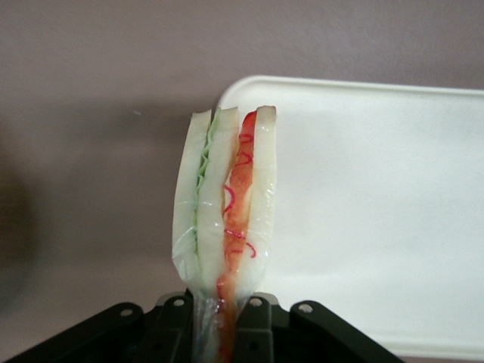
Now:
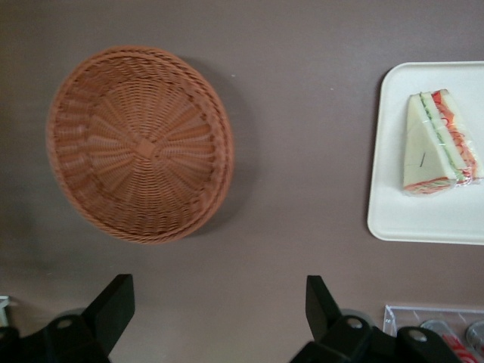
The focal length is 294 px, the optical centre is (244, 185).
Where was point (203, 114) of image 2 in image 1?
out of view
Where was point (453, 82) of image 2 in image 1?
[338, 115]
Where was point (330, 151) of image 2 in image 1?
[147, 216]
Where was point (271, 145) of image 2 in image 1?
[47, 203]
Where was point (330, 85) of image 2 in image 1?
[130, 106]
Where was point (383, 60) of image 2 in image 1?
[221, 68]
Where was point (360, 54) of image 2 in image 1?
[178, 53]
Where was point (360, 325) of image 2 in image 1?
on the gripper
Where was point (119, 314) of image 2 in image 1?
on the gripper
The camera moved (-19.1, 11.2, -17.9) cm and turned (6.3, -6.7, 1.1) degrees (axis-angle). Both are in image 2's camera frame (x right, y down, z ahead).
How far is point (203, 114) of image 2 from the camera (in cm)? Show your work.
Same point in image 1: out of view, so can't triangulate
Depth ~ 44.5 cm
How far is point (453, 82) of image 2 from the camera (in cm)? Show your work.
Same point in image 1: (338, 115)
Lens distortion: small
With the camera's turn undone = (338, 115) rotated by (-6.3, 6.7, -1.1) degrees = (374, 144)
Shift in x = 374 - 453 = -79 px
Pixels from centre = 374 - 244 = 130 px
Depth = (focal length * move right - pixels from centre * move ahead) / shift = (294 * (-19.1) - 130 * (-17.9)) / (-79) = (-5615.4 - (-2327)) / (-79) = -3288.4 / (-79) = 41.6 cm
